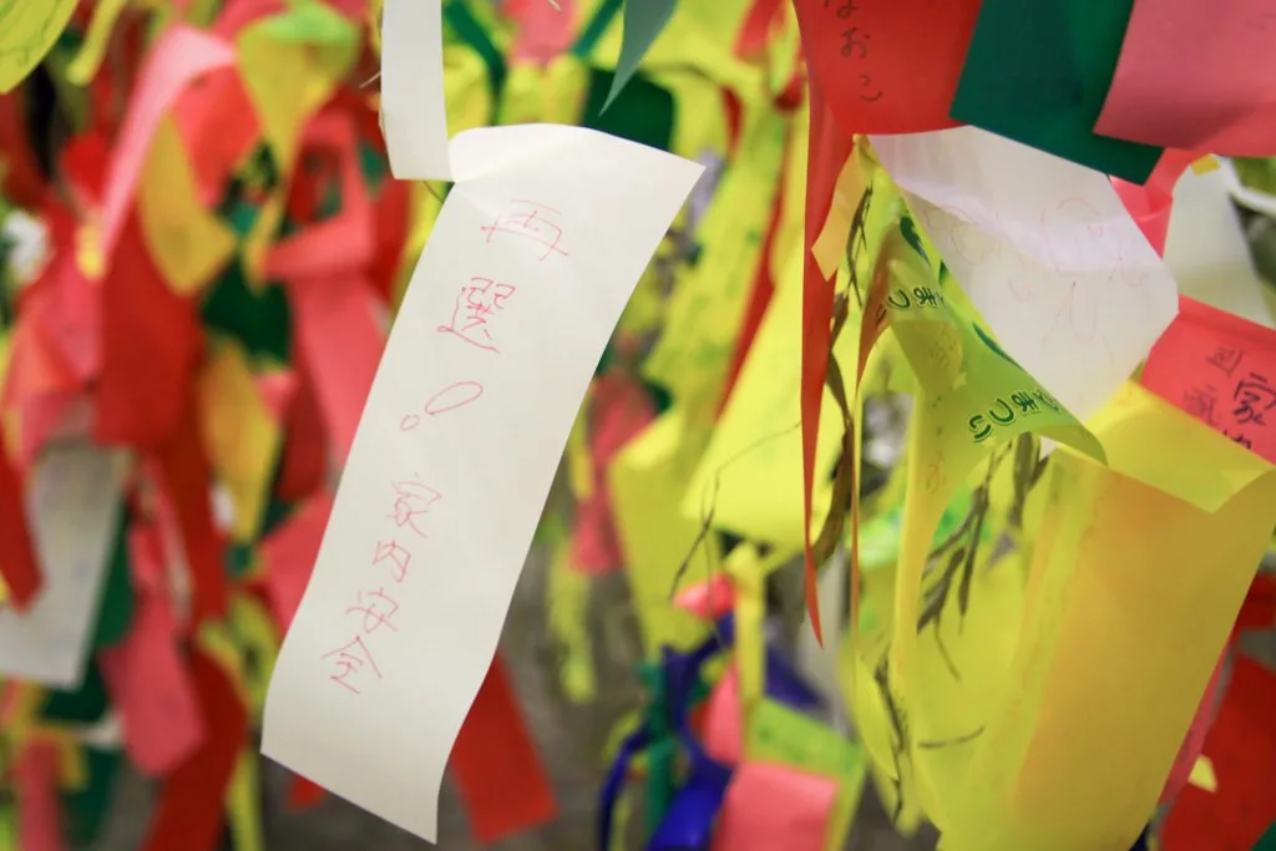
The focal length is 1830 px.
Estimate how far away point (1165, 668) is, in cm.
62.9
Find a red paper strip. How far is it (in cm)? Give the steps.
Location: (816, 310)
Opposite edges: (813, 81), (816, 636)
Apparent size = √((816 − 813)² + (636 − 81)²) = 555 px
Real size ≈ 17.7 cm
Depth = focal length × real size / apparent size = 1830 × 17.7 / 555 = 58.4 cm
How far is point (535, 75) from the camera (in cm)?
96.3
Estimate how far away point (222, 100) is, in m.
0.970
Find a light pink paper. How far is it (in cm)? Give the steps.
Location: (150, 109)
Opposite edges: (104, 254), (196, 30)
Apparent size = √((196 − 104)² + (254 − 30)²) = 242 px
Real size ≈ 11.5 cm
Depth = focal length × real size / apparent size = 1830 × 11.5 / 242 = 87.0 cm
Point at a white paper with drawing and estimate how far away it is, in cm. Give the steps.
Location: (462, 457)
Opposite edges: (334, 789), (585, 130)
Apparent size = √((585 − 334)² + (789 − 130)²) = 705 px
Real size ≈ 22.2 cm
Depth = focal length × real size / apparent size = 1830 × 22.2 / 705 = 57.6 cm
